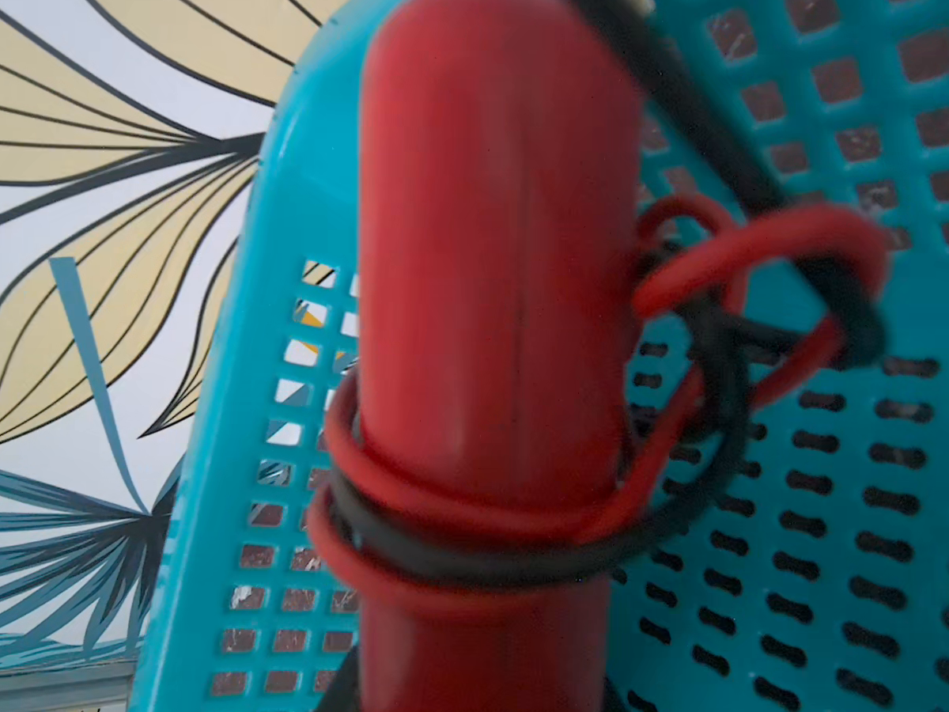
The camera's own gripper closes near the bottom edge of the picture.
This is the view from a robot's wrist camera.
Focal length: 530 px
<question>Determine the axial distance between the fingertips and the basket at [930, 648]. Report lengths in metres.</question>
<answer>Still 0.008 m.</answer>
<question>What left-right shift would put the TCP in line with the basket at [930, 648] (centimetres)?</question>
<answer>8.9 cm right or so.</answer>
